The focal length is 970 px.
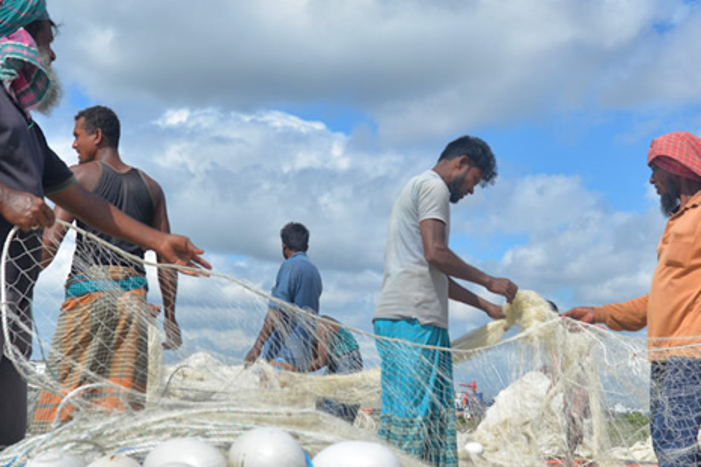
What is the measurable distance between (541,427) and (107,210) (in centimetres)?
284

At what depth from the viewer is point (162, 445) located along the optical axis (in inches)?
108

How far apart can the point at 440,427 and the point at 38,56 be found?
2683mm

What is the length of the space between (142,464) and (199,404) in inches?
28.1

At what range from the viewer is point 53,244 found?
329cm

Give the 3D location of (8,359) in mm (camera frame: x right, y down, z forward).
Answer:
(-1208, 448, 3430)

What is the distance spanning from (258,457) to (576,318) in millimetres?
3245

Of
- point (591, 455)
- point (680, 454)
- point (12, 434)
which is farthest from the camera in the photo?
point (591, 455)

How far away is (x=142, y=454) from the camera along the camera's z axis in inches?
115

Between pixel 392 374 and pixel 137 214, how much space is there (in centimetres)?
169

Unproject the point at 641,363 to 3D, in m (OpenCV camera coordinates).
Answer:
(1.43, 0.64, 4.71)

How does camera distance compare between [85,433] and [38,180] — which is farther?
[38,180]

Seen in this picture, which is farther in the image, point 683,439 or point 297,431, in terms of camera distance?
point 683,439

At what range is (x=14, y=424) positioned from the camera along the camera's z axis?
3.51 metres

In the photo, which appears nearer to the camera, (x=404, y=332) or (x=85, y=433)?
(x=85, y=433)

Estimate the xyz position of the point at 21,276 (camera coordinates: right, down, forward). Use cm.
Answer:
(-115, 16, 343)

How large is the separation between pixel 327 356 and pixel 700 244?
194 centimetres

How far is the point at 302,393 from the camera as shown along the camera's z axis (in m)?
4.58

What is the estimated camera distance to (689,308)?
4785 mm

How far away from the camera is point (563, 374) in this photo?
5.08 meters

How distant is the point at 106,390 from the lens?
3.69 meters

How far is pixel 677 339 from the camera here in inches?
183

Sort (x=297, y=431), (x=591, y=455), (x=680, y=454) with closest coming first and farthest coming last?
(x=297, y=431), (x=680, y=454), (x=591, y=455)
